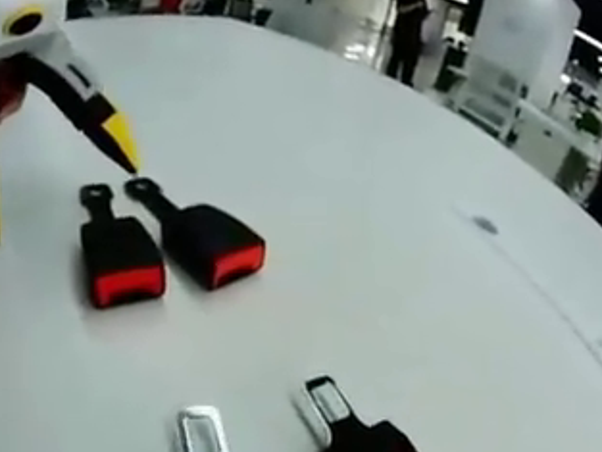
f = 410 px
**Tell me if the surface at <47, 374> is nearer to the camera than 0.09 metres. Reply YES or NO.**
NO

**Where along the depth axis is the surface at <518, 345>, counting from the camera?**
0.345 metres

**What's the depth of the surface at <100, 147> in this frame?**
0.257 metres

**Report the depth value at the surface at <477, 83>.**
3.277 metres

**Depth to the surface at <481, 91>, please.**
3.241 metres

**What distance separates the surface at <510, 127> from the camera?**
3.010 metres

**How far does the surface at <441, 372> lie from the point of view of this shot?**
0.284 metres

